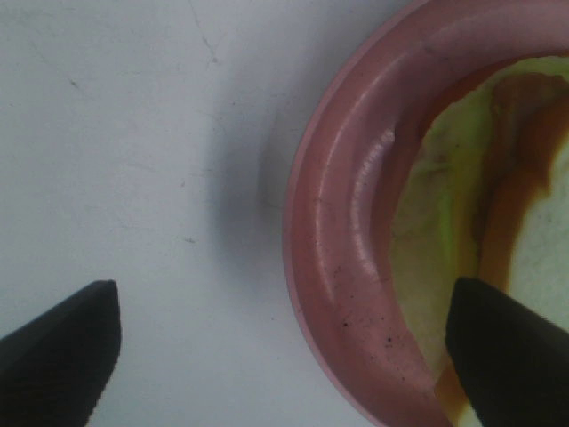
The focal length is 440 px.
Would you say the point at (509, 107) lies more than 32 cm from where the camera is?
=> No.
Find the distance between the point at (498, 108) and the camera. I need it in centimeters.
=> Roughly 16.2 cm.
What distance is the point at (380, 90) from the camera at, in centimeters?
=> Roughly 18.1 cm.
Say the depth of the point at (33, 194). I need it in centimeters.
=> Roughly 19.5 cm.
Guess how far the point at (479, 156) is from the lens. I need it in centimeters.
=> Roughly 16.7 cm.
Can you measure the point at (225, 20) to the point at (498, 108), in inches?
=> Roughly 4.4 in.
